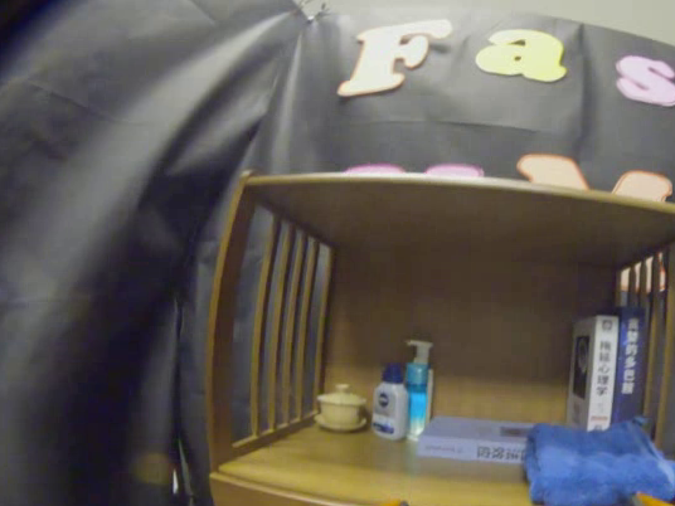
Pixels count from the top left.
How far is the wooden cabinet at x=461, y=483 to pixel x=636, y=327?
Roughly 14.0 inches.
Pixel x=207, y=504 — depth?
I'd estimate 32.3 inches.
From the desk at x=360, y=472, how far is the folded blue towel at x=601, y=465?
Roughly 11.5 inches in a straight line.
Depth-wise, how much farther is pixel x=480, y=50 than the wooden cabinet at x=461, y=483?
Pixel x=480, y=50 is farther by 27.4 inches.
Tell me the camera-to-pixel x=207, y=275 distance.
Close to 38.3 inches.
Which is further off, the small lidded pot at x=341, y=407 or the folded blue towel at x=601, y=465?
The small lidded pot, it's more distant.
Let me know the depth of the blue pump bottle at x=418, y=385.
I'd say 25.2 inches.
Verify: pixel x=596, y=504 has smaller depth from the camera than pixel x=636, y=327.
Yes.
